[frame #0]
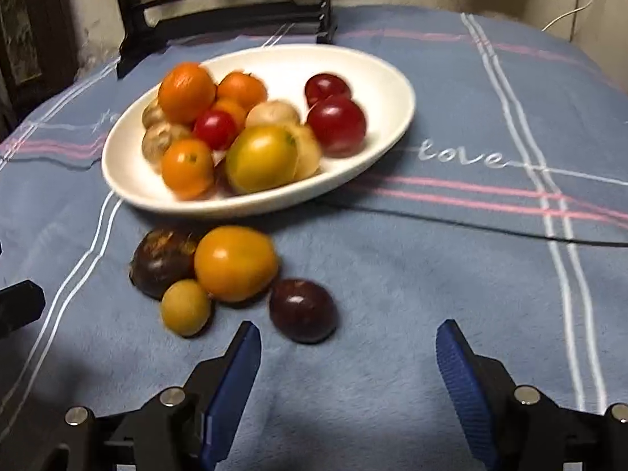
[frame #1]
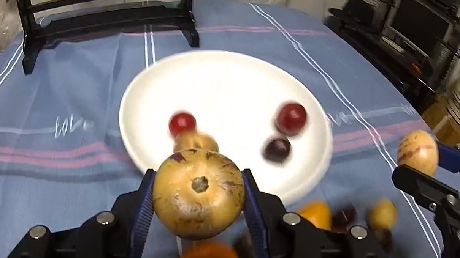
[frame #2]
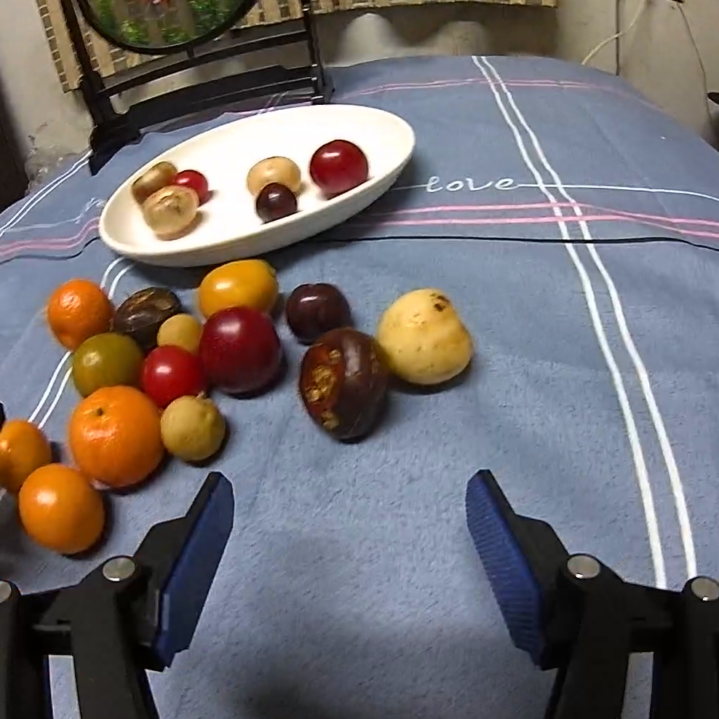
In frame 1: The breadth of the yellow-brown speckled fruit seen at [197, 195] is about 1.6 in.
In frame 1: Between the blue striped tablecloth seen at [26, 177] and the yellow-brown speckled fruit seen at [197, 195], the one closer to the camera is the yellow-brown speckled fruit.
